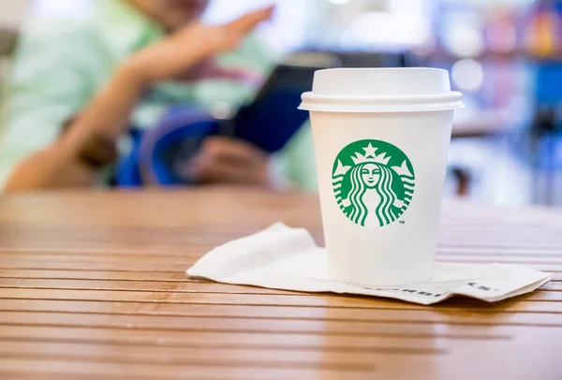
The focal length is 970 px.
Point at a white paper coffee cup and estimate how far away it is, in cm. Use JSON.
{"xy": [380, 169], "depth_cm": 48.2}
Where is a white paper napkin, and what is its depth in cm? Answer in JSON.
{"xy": [311, 271], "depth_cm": 52.5}
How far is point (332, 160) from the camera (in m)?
0.495
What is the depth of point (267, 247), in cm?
55.6
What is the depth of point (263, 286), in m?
0.503
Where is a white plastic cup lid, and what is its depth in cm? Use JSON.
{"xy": [381, 90], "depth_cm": 47.8}
